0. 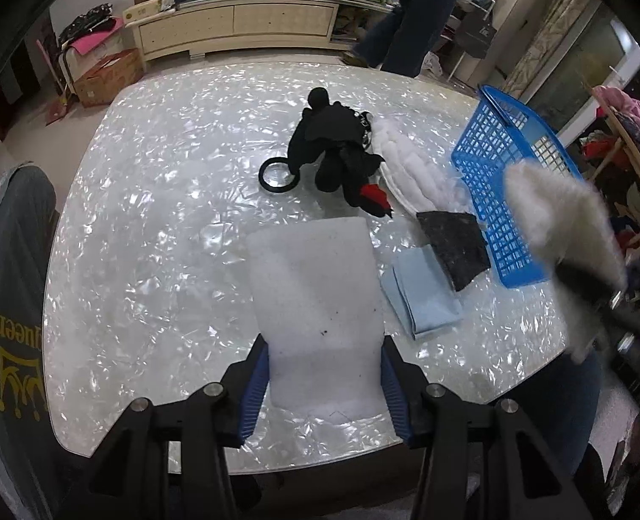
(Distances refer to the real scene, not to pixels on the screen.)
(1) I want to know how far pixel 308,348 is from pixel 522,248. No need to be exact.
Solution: 274 mm
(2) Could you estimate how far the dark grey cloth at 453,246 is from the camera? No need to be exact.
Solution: 261 mm
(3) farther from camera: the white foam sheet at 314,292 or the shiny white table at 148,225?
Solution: the shiny white table
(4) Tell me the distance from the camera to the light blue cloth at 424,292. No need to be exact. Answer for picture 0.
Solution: 253 mm
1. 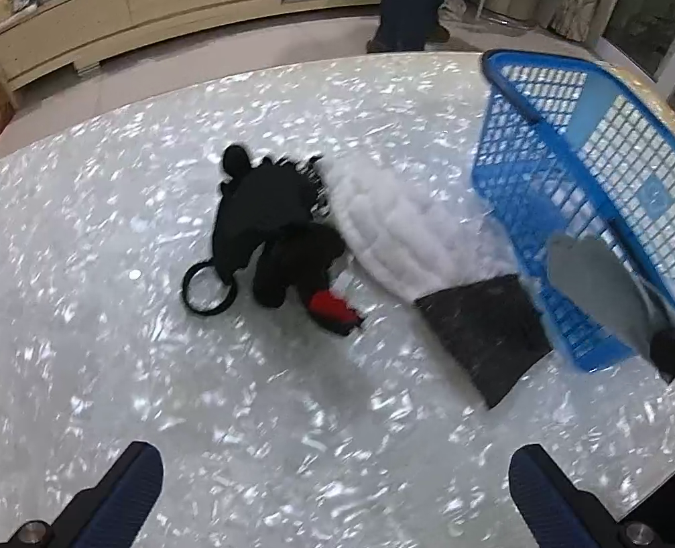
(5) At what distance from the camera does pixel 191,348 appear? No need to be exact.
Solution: 287 mm
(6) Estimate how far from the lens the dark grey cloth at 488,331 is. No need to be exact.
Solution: 287 mm
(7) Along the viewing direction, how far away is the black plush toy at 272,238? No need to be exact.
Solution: 272 mm
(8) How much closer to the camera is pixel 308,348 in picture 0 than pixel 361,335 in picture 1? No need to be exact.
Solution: 191 mm
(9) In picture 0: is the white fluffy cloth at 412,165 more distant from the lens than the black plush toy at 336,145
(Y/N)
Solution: Y
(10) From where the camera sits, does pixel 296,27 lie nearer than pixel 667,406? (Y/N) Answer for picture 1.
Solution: N
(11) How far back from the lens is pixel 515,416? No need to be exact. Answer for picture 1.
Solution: 272 mm
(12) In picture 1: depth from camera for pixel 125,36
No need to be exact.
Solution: 1219 mm
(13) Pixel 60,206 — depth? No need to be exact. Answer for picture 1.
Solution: 356 mm
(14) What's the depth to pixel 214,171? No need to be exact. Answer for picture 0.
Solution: 267 mm
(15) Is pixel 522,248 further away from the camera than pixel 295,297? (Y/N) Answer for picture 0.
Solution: Y
